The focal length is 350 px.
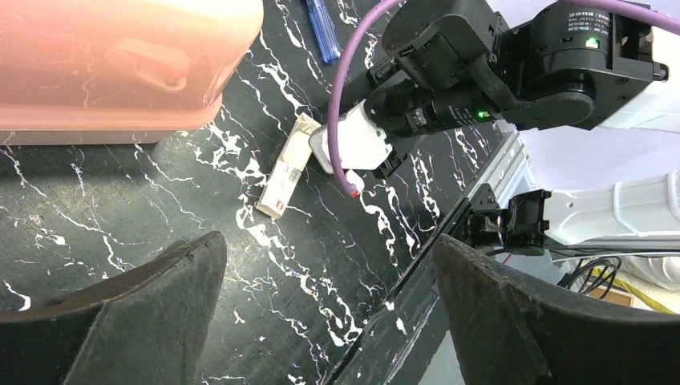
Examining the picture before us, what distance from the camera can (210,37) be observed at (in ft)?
0.475

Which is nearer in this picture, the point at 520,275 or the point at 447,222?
the point at 520,275

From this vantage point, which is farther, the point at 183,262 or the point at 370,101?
the point at 370,101

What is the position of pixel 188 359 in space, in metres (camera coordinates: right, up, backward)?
(-0.047, -0.053, -0.111)

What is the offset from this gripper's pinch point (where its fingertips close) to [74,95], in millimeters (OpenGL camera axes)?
(-123, 66, -17)

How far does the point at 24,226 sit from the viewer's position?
0.250 meters

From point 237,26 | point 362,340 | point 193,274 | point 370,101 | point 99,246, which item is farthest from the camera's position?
point 362,340

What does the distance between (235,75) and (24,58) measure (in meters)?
0.245

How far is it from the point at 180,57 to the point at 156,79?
2.3 centimetres

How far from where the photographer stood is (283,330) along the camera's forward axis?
0.367 meters

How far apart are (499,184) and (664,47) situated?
0.486 metres

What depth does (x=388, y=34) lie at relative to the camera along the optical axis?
26.3 cm

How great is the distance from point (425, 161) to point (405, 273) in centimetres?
17.7

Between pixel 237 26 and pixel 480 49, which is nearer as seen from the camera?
pixel 237 26

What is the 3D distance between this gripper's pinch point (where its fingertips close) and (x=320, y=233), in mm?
263

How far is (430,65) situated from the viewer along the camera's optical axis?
25.6cm

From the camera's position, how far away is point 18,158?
25.3 cm

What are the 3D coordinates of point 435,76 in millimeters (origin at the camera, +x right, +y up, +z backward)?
(78, 92, -266)

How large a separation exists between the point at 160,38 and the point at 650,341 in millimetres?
169

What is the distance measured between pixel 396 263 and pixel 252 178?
23.8 cm

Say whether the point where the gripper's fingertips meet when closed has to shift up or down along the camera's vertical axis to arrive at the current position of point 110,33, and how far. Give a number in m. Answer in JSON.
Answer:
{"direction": "up", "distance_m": 0.080}

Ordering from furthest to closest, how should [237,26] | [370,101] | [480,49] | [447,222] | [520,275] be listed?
[447,222]
[370,101]
[480,49]
[237,26]
[520,275]

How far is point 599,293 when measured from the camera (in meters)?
0.802

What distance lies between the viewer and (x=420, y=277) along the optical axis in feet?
1.688

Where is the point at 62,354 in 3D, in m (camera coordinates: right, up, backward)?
(-0.047, -0.028, -0.060)

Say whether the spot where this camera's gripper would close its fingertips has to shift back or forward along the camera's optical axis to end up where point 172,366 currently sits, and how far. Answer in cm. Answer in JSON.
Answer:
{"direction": "back", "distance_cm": 4.9}

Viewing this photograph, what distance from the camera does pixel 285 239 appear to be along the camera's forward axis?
38.1cm
